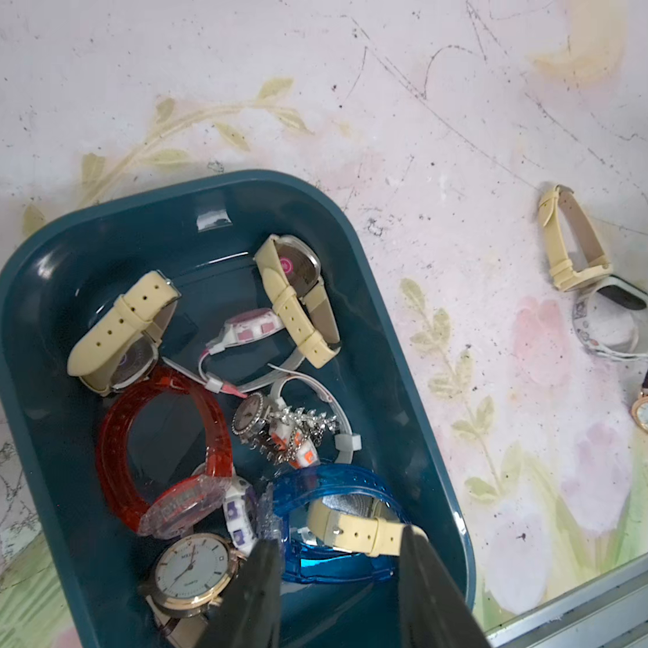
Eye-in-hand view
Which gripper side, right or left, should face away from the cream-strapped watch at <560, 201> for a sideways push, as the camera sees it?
Left
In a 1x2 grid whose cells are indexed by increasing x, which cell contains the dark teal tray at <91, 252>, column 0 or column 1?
Column 0
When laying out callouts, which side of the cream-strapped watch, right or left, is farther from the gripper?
Right
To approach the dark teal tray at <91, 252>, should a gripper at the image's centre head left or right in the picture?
Left
